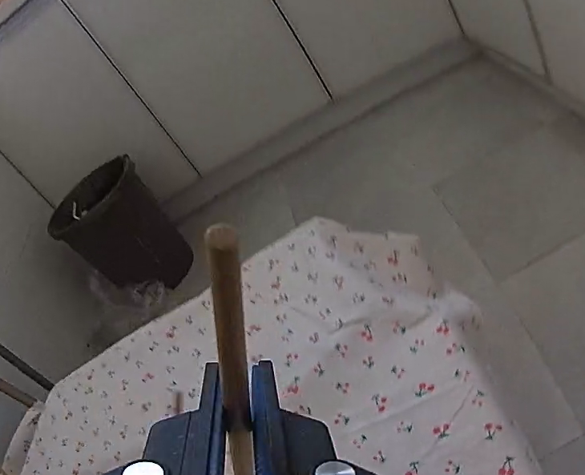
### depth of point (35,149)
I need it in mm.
Close to 1163 mm.

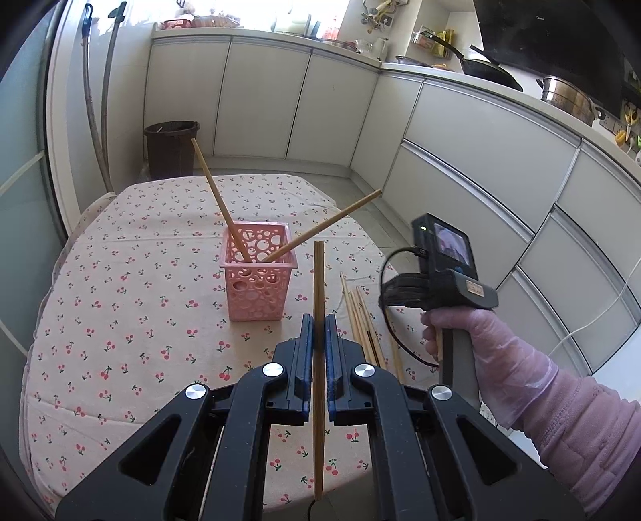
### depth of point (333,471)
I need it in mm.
Close to 179 mm.

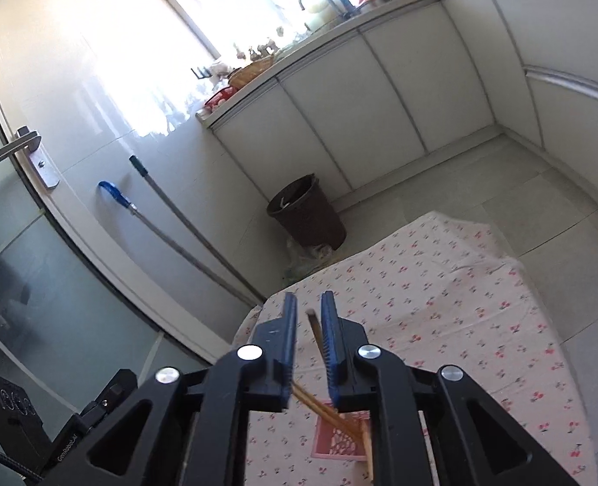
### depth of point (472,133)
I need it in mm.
Close to 975 mm.

